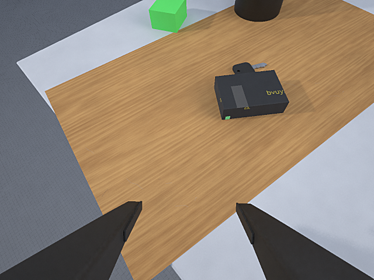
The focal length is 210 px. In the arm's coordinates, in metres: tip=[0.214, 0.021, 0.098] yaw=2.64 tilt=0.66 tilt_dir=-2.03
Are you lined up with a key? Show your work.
Key: pixel (246, 67)
Spot straight below the gripper: (191, 222)
Offset right in the picture ≈ 0.072 m
Offset up in the picture ≈ 0.190 m
Picture right, in the arm's axes = (cos(yaw), sin(yaw)) = (cos(2.64), sin(2.64)) = (-0.877, 0.481)
Picture up, in the arm's axes = (-sin(yaw), cos(yaw)) = (-0.481, -0.877)
Move = offset right × picture right + offset up × picture up = 0.072 × (-0.877, 0.481) + 0.190 × (-0.481, -0.877) = (-0.155, -0.132) m
New position = tip + move = (0.214, 0.021) + (-0.155, -0.132) = (0.059, -0.111) m
Distance to move = √((-0.155)² + (-0.132)²) = 0.204 m
Lined up (within 0.02 m)? 0.204 ≥ 0.02, so no
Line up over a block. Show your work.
Block: pixel (167, 14)
Spot straight below the gripper: (191, 222)
Offset right in the picture ≈ -0.034 m
Offset up in the picture ≈ 0.279 m
Picture right, in the arm's axes = (cos(yaw), sin(yaw)) = (cos(2.64), sin(2.64)) = (-0.877, 0.481)
Picture up, in the arm's axes = (-sin(yaw), cos(yaw)) = (-0.481, -0.877)
Move = offset right × picture right + offset up × picture up = -0.034 × (-0.877, 0.481) + 0.279 × (-0.481, -0.877) = (-0.104, -0.261) m
New position = tip + move = (0.214, 0.021) + (-0.104, -0.261) = (0.110, -0.240) m
Distance to move = √((-0.104)² + (-0.261)²) = 0.281 m
Lined up before moving (within 0.02 m)? 0.281 ≥ 0.02, so no
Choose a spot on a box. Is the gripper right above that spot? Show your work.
Box: pixel (249, 94)
Spot straight below the gripper: (191, 222)
Offset right in the picture ≈ 0.063 m
Offset up in the picture ≈ 0.128 m
Picture right, in the arm's axes = (cos(yaw), sin(yaw)) = (cos(2.64), sin(2.64)) = (-0.877, 0.481)
Picture up, in the arm's axes = (-sin(yaw), cos(yaw)) = (-0.481, -0.877)
Move = offset right × picture right + offset up × picture up = 0.063 × (-0.877, 0.481) + 0.128 × (-0.481, -0.877) = (-0.117, -0.082) m
New position = tip + move = (0.214, 0.021) + (-0.117, -0.082) = (0.097, -0.061) m
Distance to move = √((-0.117)² + (-0.082)²) = 0.143 m
Lined up (within 0.02 m)? 0.143 ≥ 0.02, so no
